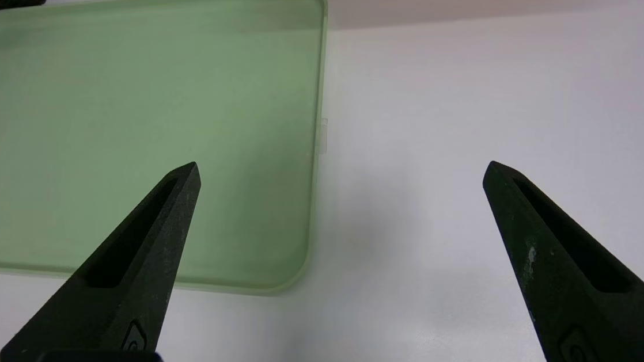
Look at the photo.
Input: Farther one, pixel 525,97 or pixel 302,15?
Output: pixel 302,15
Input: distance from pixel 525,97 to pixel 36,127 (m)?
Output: 0.437 m
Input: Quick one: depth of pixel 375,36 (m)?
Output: 0.321 m
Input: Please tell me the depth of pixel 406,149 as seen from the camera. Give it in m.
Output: 0.288 m
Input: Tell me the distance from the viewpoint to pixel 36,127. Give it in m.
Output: 0.353 m
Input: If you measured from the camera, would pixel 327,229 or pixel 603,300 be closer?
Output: pixel 603,300
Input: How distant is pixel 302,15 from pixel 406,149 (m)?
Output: 0.157 m
